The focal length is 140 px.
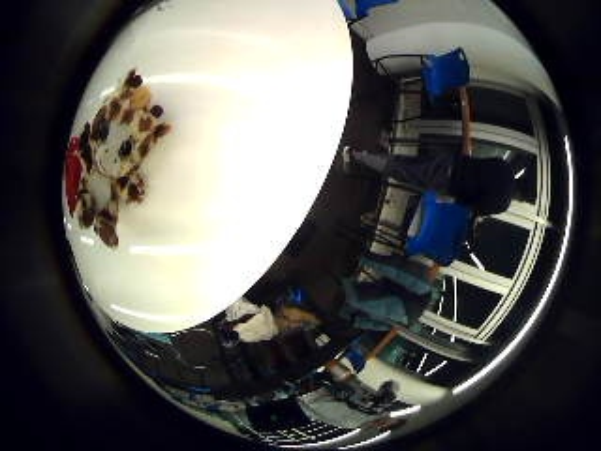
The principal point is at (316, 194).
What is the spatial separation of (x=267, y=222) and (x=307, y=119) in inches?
6.80

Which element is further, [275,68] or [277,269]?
[277,269]

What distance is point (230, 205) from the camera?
167mm

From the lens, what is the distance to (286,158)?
20.3 centimetres

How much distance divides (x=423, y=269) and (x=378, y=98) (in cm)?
197.6

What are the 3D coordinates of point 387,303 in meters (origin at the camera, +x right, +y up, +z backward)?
(0.506, -0.802, -0.770)

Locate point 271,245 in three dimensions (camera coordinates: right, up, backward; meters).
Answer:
(-0.076, -0.088, -0.216)

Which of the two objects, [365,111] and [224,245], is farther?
[365,111]

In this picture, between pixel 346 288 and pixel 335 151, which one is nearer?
pixel 335 151

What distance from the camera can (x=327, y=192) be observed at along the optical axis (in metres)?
1.283

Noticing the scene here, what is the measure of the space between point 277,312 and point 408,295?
96.9 centimetres

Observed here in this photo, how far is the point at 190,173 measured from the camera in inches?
5.08

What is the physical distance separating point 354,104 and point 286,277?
1819mm

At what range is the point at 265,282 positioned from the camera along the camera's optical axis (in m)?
1.019

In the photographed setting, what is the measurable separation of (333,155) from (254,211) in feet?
0.551

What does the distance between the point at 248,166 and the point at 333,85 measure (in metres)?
0.209

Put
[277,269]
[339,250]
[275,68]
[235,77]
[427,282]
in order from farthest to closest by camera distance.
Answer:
1. [339,250]
2. [277,269]
3. [427,282]
4. [275,68]
5. [235,77]

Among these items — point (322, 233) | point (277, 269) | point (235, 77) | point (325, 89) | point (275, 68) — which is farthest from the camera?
point (322, 233)

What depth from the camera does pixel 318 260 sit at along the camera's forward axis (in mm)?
1377

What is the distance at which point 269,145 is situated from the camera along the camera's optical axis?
18.4 cm

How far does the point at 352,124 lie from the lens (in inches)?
52.02

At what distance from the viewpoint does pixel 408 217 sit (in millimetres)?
1886

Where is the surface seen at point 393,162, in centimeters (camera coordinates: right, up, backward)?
(58.6, 22.6, -99.4)
